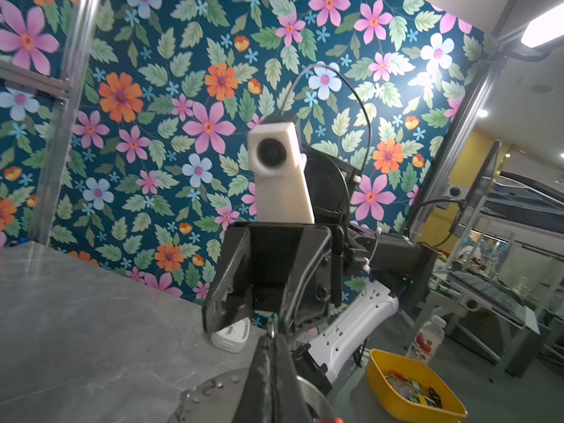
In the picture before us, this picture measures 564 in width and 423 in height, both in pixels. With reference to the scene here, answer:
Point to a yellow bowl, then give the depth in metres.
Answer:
[414,387], 0.708 metres

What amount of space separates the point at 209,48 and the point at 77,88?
36.8 cm

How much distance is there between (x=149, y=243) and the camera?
71.1 cm

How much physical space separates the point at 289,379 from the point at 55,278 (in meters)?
0.737

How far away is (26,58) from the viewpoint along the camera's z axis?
50.9 centimetres

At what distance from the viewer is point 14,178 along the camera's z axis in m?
0.564

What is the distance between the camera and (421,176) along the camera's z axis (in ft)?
2.332

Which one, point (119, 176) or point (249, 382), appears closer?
point (249, 382)

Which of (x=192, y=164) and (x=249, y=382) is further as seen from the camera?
(x=192, y=164)

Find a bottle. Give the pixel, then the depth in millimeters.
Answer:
(429,341), 794 millimeters

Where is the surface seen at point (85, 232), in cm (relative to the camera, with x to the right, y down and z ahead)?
(-59.5, 6.0, 69.5)

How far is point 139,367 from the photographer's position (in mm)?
445

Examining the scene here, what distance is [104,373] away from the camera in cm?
40.9

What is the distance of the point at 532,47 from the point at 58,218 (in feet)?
4.227

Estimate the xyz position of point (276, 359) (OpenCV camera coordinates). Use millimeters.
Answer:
(-2, 46, 78)

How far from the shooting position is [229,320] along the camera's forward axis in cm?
16.9

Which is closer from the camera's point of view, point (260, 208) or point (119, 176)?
point (260, 208)

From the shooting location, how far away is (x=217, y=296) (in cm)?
16.3

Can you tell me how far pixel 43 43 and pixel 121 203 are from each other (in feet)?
1.264
